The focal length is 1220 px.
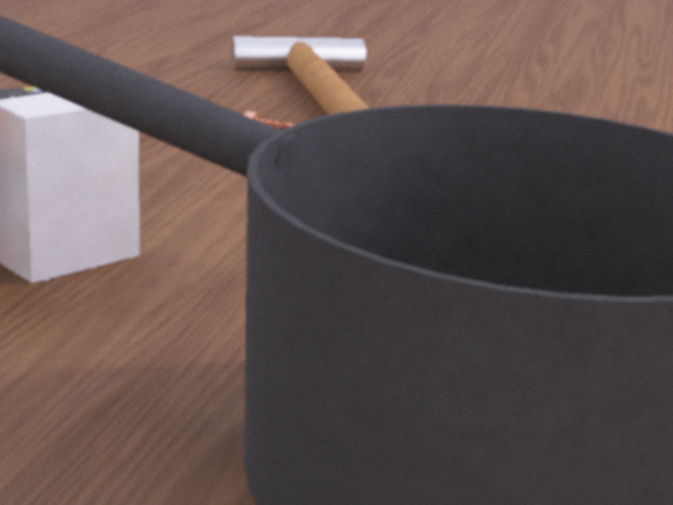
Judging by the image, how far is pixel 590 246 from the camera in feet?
1.710

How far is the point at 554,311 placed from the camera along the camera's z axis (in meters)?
0.330

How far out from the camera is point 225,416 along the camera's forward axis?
0.486 meters

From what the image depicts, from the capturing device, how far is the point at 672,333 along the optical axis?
336 millimetres

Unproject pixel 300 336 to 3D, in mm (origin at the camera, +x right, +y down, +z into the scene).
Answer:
(-11, 26, 376)

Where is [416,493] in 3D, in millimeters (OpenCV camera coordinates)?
(24, 73, 364)

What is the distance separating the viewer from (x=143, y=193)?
2.382 ft

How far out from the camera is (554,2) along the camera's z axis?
143.5 centimetres

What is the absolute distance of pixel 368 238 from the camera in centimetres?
51.4

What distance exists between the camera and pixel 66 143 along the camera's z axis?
22.95 inches

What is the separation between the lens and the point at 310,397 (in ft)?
1.244

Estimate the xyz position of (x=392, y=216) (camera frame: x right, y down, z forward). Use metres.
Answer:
(0.024, -0.015, 0.517)
